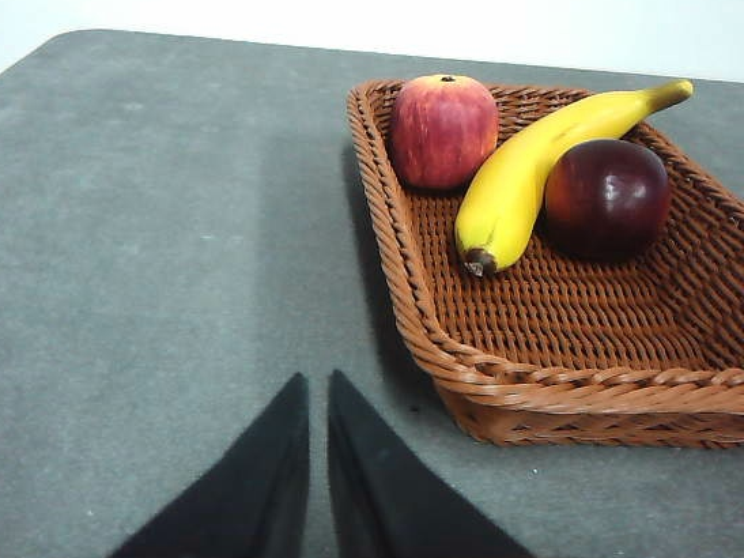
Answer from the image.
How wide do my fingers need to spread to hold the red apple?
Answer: 6.7 cm
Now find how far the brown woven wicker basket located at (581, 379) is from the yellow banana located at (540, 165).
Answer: 18.5 cm
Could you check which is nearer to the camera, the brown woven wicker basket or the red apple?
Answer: the brown woven wicker basket
